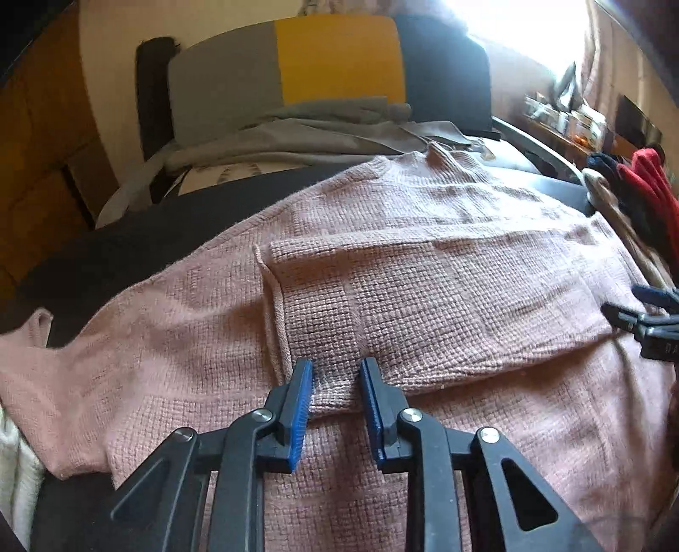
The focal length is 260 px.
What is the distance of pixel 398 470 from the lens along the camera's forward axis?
64mm

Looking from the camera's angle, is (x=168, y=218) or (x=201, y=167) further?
(x=201, y=167)

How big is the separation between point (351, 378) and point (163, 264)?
204mm

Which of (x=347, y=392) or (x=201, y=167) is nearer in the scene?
(x=347, y=392)

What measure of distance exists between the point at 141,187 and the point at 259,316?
588 millimetres

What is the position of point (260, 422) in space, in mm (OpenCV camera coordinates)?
(-23, 40, 72)

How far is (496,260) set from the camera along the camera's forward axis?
0.471 ft

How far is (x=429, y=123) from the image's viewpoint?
22.81 inches

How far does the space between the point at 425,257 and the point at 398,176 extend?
0.475 ft

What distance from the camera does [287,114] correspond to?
1.892 ft

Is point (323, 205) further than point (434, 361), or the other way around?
point (323, 205)

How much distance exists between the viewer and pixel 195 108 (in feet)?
1.862

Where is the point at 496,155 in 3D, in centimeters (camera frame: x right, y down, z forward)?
(43.4, -37.1, 53.5)

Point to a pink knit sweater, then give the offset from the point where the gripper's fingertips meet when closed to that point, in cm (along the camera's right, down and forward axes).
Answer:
(424, 271), offset (5.0, -4.7, 1.0)

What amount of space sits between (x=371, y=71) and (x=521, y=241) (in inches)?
28.47

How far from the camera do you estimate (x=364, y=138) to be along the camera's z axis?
53.3 cm

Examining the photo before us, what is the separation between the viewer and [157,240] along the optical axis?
0.236 meters

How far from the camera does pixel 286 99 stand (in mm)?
590
